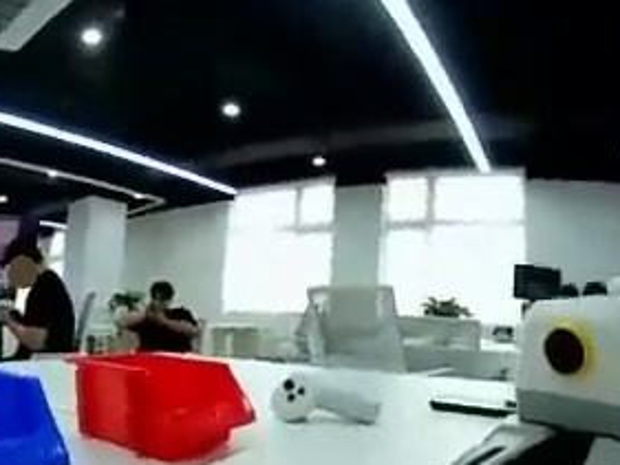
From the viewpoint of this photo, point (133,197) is 6.22 m away.
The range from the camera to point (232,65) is 3.50 m.
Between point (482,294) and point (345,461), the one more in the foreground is point (345,461).
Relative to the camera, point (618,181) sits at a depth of 4.30 m.
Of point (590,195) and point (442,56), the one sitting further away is point (590,195).
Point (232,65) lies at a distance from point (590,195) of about 3.76 m.
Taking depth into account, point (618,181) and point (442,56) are 2.92 m apart.
